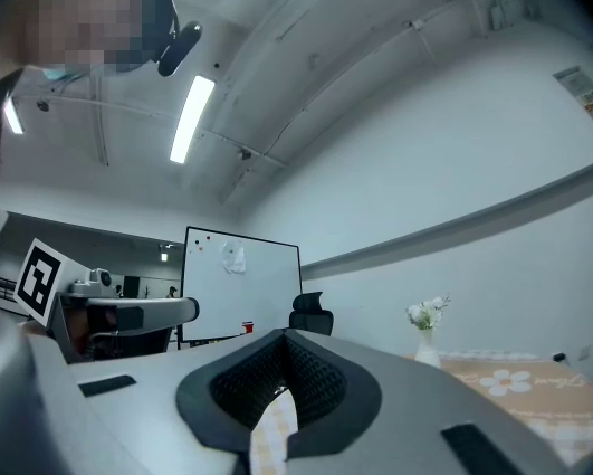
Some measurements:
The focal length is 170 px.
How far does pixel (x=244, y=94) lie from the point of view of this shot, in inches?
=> It's roughly 64 inches from the lens.
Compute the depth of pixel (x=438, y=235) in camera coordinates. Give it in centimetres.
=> Depth: 106 centimetres.
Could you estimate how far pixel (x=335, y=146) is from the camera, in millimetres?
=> Depth: 1815 millimetres.
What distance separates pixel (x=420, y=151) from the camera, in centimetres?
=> Estimated at 111 centimetres.
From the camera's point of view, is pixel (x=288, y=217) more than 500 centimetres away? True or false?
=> False
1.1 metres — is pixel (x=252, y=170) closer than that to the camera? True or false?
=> False
